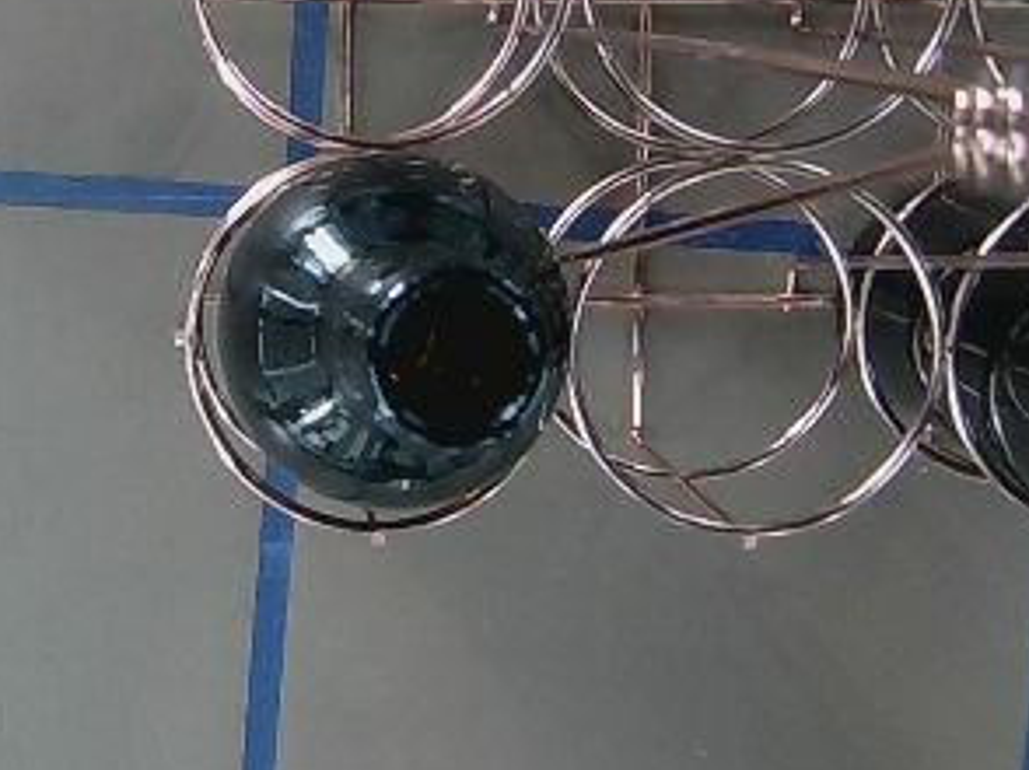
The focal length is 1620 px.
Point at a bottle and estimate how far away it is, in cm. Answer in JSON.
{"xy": [393, 302], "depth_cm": 22.6}
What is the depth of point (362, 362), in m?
0.229
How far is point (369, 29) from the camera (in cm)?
47.2
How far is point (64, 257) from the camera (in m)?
0.477
